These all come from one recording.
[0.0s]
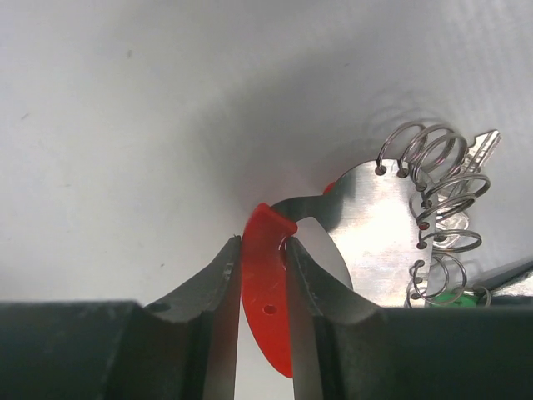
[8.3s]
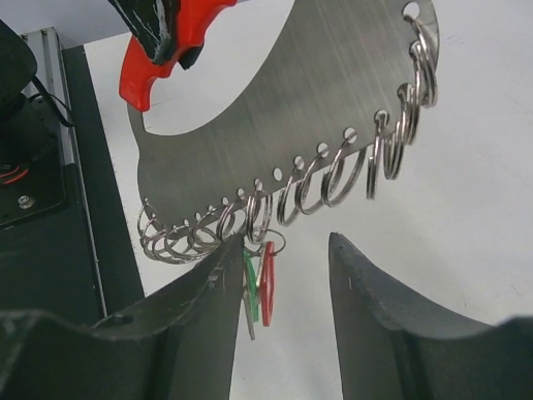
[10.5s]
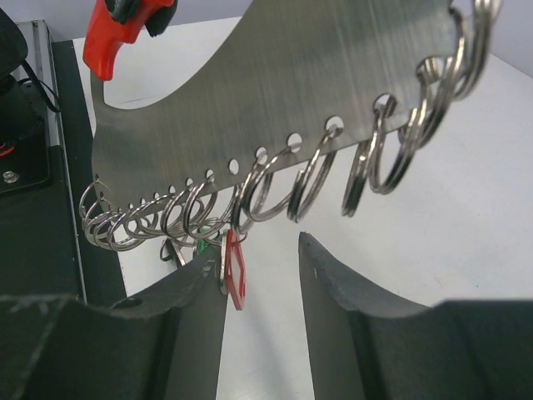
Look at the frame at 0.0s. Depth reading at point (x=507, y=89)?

Roughly 110 millimeters from the viewpoint.

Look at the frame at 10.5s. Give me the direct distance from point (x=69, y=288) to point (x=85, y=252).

Somewhere around 38 millimeters.

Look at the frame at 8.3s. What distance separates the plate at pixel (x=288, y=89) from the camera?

119 millimeters or so.

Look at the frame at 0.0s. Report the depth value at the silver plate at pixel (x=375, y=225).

Estimated at 143 millimeters.

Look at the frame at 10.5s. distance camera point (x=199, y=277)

It's about 95 millimeters away.

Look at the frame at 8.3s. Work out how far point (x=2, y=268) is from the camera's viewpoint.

It's 359 millimeters away.

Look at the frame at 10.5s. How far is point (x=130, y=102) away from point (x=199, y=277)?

~422 millimeters

